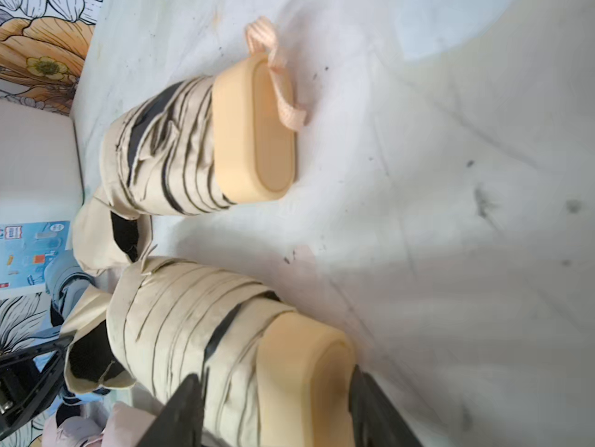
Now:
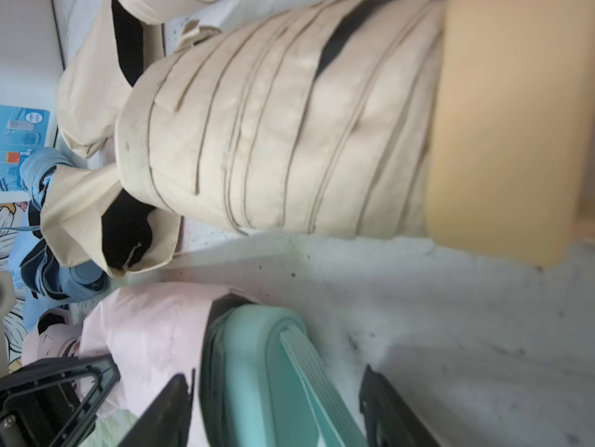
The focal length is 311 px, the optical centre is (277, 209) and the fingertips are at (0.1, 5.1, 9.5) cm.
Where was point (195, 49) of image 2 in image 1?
[148, 286]
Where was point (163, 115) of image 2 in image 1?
[131, 332]
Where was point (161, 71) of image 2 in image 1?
[131, 291]
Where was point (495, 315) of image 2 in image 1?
out of view
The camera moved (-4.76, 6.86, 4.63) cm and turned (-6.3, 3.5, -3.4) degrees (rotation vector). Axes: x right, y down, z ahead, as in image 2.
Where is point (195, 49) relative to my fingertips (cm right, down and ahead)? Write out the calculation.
Same point in image 1: (148, 286)
Lens distortion: small, but non-square pixels can throw off triangulation
Depth by eye ≈ 11.5 cm
Right of the camera ≈ -3.1 cm
Down from the camera ≈ -5.5 cm
From the fingertips = (right, down, depth) - fingertips = (-3.1, -5.5, 11.5) - (0.1, 5.1, 9.5) = (-3.2, -10.6, 2.0) cm
Would the fingertips close on that exact spot? no
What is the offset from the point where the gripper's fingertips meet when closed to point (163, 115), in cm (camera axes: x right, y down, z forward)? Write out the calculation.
Same point in image 1: (131, 332)
Lens distortion: small, but non-square pixels can throw off triangulation
Depth by eye ≈ 11.5 cm
Right of the camera ≈ -4.2 cm
Down from the camera ≈ -3.2 cm
From the fingertips = (right, down, depth) - fingertips = (-4.2, -3.2, 11.5) - (0.1, 5.1, 9.5) = (-4.3, -8.3, 2.0) cm
Would the fingertips close on that exact spot? no
